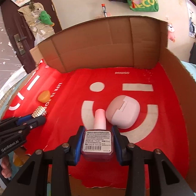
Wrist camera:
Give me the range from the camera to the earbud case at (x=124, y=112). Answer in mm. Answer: 119
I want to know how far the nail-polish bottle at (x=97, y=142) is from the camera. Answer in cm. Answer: 8.8
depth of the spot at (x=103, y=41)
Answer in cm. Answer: 19.1
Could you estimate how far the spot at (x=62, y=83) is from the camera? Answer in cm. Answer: 24.6
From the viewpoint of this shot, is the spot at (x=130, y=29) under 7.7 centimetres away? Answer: No
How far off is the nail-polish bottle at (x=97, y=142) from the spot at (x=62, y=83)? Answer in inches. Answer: 8.1
